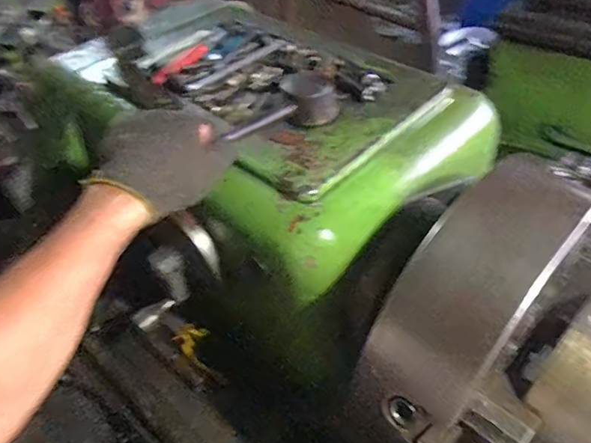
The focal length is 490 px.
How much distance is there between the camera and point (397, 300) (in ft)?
1.424

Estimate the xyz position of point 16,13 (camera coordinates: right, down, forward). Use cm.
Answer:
(-110.1, -81.9, 201.9)

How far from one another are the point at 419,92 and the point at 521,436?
40.8 cm

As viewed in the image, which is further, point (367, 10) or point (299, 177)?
point (367, 10)

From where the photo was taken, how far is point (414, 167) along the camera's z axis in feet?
1.925

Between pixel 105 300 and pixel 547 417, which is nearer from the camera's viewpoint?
pixel 547 417

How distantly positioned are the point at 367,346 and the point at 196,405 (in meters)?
0.536

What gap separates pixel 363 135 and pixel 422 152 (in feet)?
0.279

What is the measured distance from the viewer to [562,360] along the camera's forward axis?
0.425m

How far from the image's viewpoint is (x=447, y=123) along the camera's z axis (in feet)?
2.078

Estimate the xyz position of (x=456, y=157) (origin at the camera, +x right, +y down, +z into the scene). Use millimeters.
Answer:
(206, -82, 622)

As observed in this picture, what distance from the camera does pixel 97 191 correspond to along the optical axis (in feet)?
1.397

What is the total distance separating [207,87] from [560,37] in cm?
127.6

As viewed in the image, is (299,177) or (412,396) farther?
(299,177)

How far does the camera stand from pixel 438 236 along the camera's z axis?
428 millimetres

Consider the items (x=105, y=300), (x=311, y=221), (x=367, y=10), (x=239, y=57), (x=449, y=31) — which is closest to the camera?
(x=311, y=221)

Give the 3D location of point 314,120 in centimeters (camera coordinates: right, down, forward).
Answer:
(2.3, -12.1, 59.2)

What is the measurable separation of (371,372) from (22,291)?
0.980 feet

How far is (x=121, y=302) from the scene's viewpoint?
3.055 ft

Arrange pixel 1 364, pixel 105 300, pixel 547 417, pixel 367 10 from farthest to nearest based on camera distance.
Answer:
1. pixel 367 10
2. pixel 105 300
3. pixel 547 417
4. pixel 1 364

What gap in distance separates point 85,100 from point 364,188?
1.684 feet

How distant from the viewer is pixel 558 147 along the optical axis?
1597 millimetres

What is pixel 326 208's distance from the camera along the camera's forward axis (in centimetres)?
51.7
